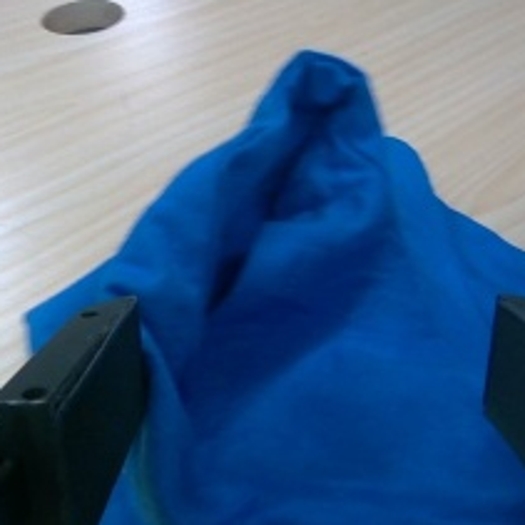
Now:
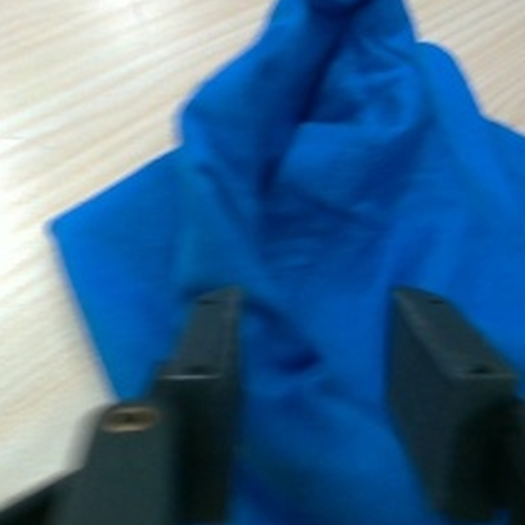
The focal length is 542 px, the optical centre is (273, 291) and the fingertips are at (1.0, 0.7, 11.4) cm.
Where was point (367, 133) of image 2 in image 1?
[327, 226]
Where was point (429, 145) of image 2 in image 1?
[387, 237]
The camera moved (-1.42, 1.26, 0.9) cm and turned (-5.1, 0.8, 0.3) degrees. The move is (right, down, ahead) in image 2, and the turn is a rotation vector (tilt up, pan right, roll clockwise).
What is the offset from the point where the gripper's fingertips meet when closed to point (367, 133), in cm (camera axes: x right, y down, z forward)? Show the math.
In image 1: (327, 226)
Lens distortion: small
Corrected for the turn = (327, 226) rotated by (5.1, -0.8, -0.3) degrees = (320, 176)
Shift in x = 320 - 367 = -47 px
Pixels from centre = 320 - 273 = 47 px
Depth = (focal length · move right - pixels from centre · move ahead) / shift = (542 · (-1.42) - 47 · 0.9) / (-47) = (-769.64 - 42.3) / (-47) = -811.94 / (-47) = 17.3 cm
Right of the camera = (x - centre x) · depth / focal length = (367 - 273) · 17.3 / 542 = 3.0 cm
Down from the camera = (y - centre y) · depth / focal length = (133 - 291) · 17.3 / 542 = -5.0 cm
Offset = (right, down, depth) - fingertips = (3.0, -5.0, 17.3) - (1.0, 0.7, 11.4) = (2.0, -5.7, 5.9) cm
Between the fingers? no
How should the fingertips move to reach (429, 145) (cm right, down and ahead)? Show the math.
In image 1: (387, 237)
Lens distortion: small
Corrected for the turn = (387, 237) rotated by (5.1, -0.8, -0.3) degrees = (380, 187)
Shift in x = 380 - 429 = -49 px
Pixels from centre = 380 - 273 = 107 px
Depth = (focal length · move right - pixels from centre · move ahead) / shift = (542 · (-1.42) - 107 · 0.9) / (-49) = (-769.64 - 96.3) / (-49) = -865.94 / (-49) = 17.7 cm
Right of the camera = (x - centre x) · depth / focal length = (429 - 273) · 17.7 / 542 = 5.1 cm
Down from the camera = (y - centre y) · depth / focal length = (145 - 291) · 17.7 / 542 = -4.8 cm
Offset = (right, down, depth) - fingertips = (5.1, -4.8, 17.7) - (1.0, 0.7, 11.4) = (4.1, -5.5, 6.3) cm
Between the fingers? no
